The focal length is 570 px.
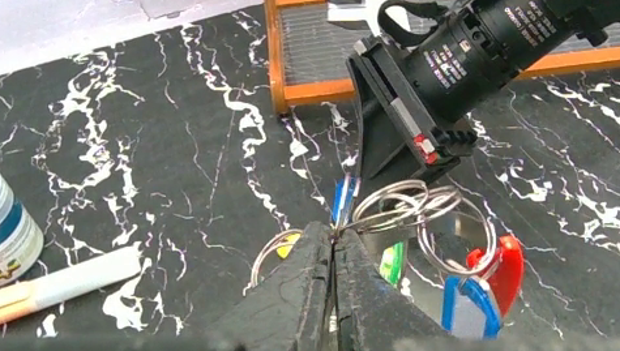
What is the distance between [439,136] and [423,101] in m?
0.03

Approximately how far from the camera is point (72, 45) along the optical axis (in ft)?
2.08

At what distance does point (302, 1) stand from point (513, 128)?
0.28 meters

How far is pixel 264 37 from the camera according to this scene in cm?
61.6

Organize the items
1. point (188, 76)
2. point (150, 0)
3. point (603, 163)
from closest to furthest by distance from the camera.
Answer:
point (603, 163)
point (188, 76)
point (150, 0)

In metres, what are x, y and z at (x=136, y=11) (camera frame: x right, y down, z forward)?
(-0.194, -0.185, 0.640)

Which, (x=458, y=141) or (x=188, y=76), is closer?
(x=458, y=141)

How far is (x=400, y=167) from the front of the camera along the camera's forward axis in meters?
0.39

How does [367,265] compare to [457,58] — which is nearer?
[367,265]

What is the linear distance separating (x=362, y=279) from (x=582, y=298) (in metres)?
0.32

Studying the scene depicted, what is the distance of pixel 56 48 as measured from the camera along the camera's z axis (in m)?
0.63

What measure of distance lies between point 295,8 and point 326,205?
0.28 meters

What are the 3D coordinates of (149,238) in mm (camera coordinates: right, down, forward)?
(-123, 48, 441)

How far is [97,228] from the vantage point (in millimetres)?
454

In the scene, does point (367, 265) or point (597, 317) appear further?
point (597, 317)

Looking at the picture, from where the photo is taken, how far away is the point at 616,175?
1.409 ft

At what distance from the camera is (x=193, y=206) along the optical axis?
459 mm

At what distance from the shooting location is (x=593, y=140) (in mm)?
459

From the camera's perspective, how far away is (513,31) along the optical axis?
0.33 meters

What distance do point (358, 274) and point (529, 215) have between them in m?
0.34

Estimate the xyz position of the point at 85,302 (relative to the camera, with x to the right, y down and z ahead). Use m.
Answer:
(-0.158, 0.090, 0.408)

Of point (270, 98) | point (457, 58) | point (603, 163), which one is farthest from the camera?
point (270, 98)

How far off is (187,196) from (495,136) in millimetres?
263
